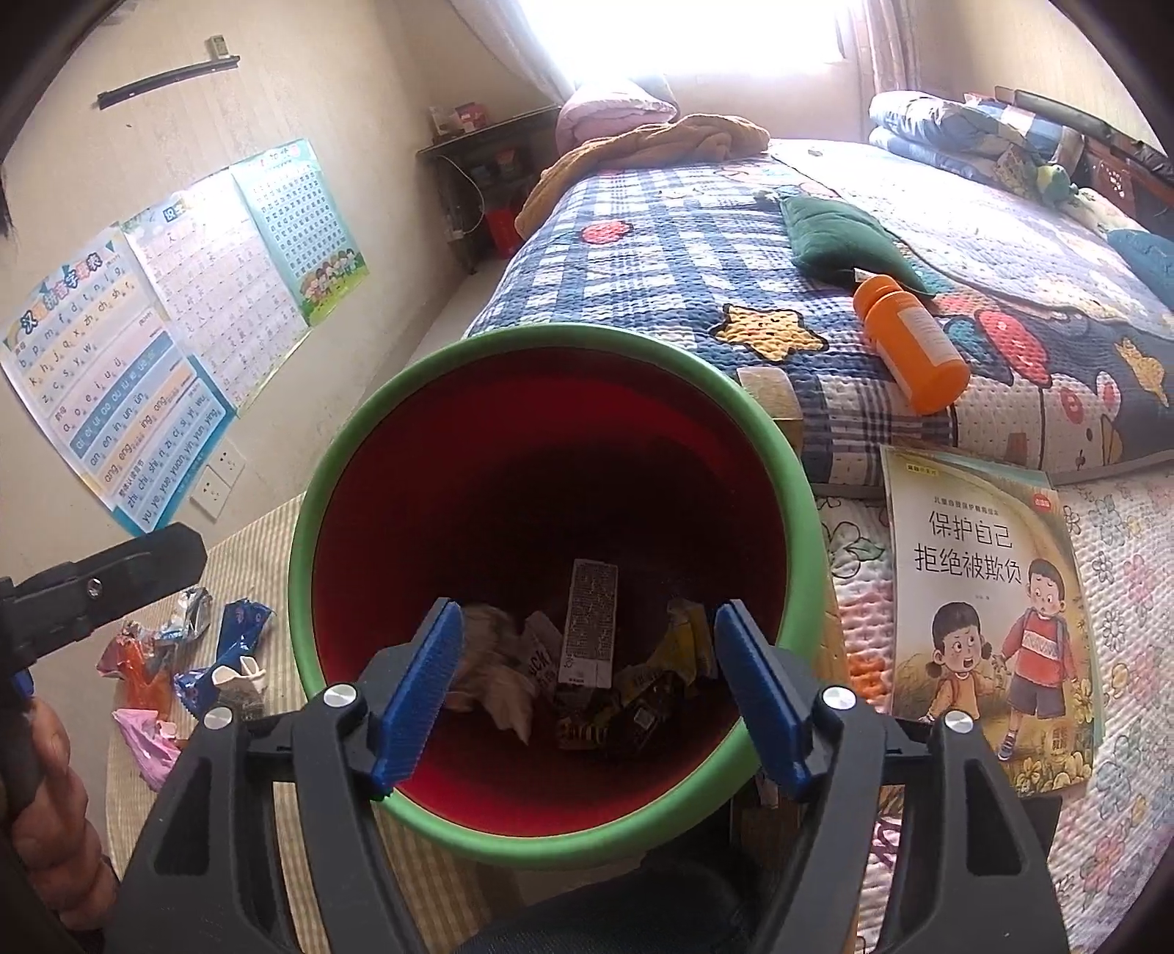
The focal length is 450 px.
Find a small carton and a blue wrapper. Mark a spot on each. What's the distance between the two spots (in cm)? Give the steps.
Small carton: pixel (588, 646), depth ≈ 31.6 cm
Blue wrapper: pixel (235, 632), depth ≈ 29.3 cm
Gap across the image ≈ 31.0 cm
Depth gap = 31.6 - 29.3 = 2.3 cm
Total distance = √(gap across the image² + depth gap²) = √(31.0² + 2.3²) = 31.1 cm
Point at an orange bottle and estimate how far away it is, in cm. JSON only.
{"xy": [910, 346], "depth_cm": 25.7}
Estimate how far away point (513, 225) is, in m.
1.964
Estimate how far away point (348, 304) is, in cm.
123.8
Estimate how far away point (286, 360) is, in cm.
98.5
